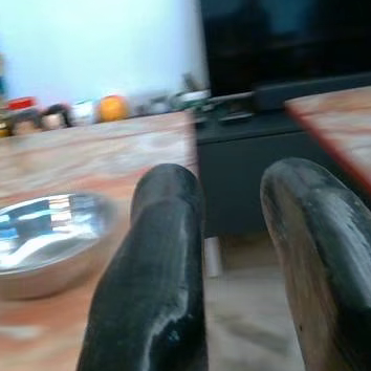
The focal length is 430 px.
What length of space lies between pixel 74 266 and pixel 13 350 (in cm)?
7.3

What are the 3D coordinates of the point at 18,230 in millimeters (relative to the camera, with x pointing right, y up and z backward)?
(-157, -42, -396)

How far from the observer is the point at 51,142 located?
81.3 centimetres

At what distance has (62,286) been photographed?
0.33m

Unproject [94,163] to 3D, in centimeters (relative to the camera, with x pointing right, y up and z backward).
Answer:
(-13.9, 3.2, -65.0)

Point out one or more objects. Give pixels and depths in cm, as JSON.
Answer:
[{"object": "bowl", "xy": [34, 243], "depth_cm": 38.9}]

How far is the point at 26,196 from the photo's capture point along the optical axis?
1.815ft

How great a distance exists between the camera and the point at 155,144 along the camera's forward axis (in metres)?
0.71

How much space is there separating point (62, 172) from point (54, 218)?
242mm

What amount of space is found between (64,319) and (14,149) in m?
0.58

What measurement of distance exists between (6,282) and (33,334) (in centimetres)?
4.6

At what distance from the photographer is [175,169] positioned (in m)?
0.11

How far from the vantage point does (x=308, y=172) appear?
87mm

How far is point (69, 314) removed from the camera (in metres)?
0.31

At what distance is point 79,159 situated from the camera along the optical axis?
0.69 meters
